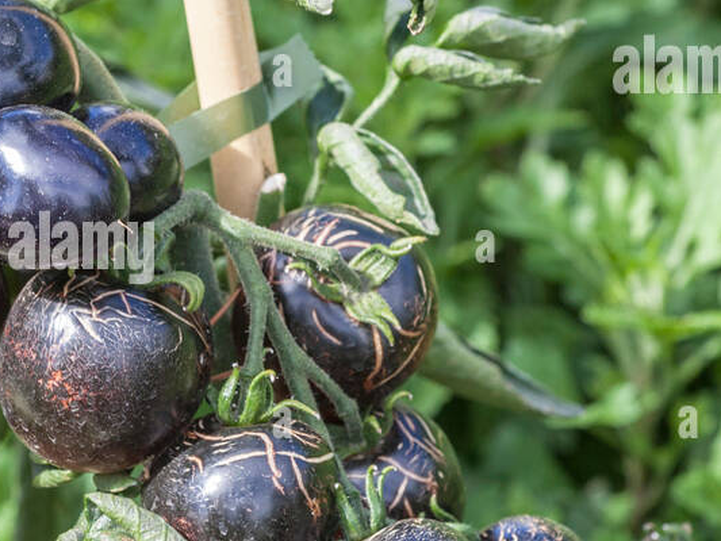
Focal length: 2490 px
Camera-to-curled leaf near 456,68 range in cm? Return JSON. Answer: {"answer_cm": 54.6}
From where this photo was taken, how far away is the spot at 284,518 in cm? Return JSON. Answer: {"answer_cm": 49.5}
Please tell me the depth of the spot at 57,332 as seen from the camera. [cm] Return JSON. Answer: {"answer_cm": 49.3}
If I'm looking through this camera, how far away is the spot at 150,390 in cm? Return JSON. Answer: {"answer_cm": 49.2}
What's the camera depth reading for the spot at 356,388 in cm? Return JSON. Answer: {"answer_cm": 53.4}
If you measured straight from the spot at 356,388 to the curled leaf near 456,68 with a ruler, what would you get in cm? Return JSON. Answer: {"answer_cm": 7.4}
